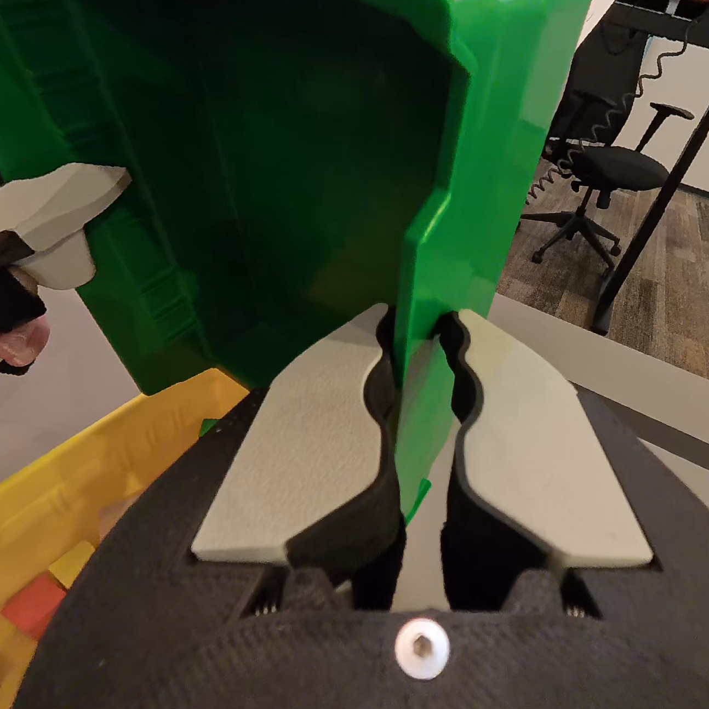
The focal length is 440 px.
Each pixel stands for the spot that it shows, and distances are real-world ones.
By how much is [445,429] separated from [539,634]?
0.557ft

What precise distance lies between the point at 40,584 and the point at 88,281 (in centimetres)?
22.3

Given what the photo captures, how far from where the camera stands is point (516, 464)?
73 millimetres

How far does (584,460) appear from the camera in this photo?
0.073 m

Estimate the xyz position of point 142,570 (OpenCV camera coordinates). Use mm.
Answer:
(-28, 29, 66)

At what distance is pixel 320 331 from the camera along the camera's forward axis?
0.285 m

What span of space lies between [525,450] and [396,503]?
2.7cm

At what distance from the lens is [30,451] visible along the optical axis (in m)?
0.436

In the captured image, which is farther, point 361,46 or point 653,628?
point 361,46

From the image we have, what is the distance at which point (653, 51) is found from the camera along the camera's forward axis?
3112mm

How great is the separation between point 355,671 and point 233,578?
2.2cm

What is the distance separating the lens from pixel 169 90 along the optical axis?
0.753 ft

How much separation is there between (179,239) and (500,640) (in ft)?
0.881

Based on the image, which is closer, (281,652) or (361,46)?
(281,652)

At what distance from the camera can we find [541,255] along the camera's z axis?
220.9 cm

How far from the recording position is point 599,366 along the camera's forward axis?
588mm

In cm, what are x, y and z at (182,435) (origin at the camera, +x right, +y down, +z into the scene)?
(-14.0, 6.9, 40.5)

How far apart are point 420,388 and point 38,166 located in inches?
7.85

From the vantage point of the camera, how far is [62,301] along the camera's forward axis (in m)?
0.590

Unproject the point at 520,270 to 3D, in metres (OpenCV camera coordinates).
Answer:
(0.882, -0.436, 2.179)
